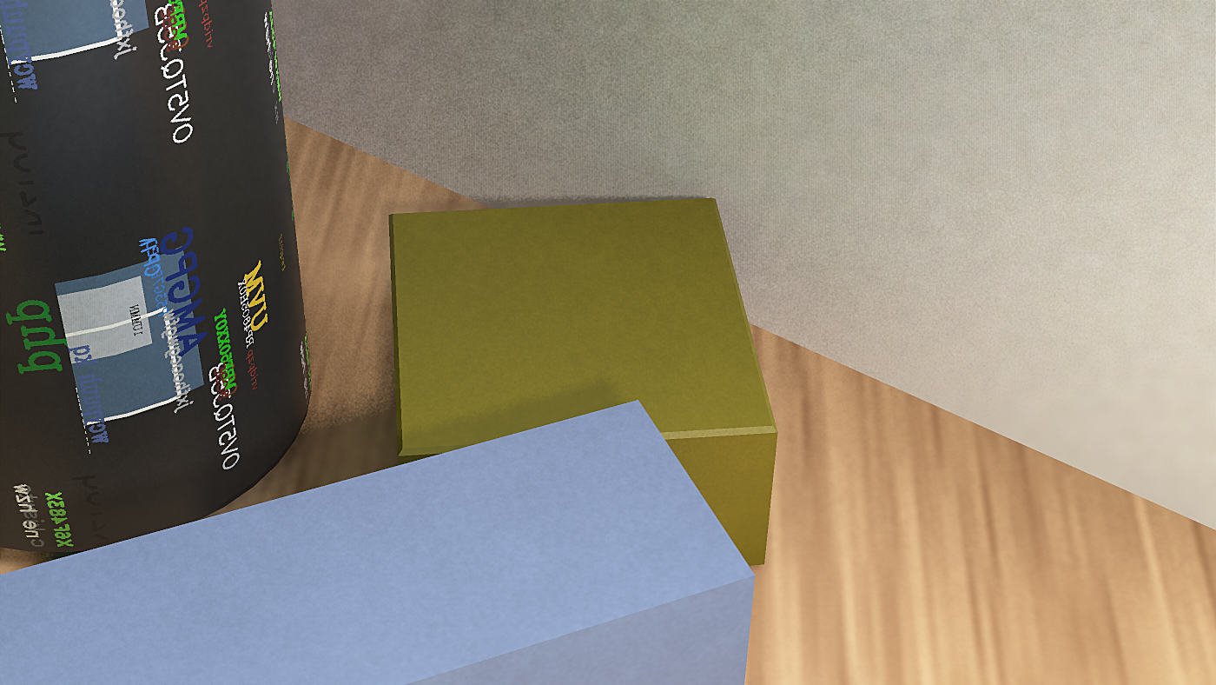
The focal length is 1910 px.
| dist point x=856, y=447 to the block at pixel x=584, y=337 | 5 centimeters. |
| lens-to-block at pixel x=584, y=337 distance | 27 centimeters. |
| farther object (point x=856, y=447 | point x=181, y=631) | Point x=856, y=447. |
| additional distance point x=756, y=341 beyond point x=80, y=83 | 9 centimeters. |
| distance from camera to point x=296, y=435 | 29 centimeters. |
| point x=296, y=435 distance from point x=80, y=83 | 8 centimeters. |
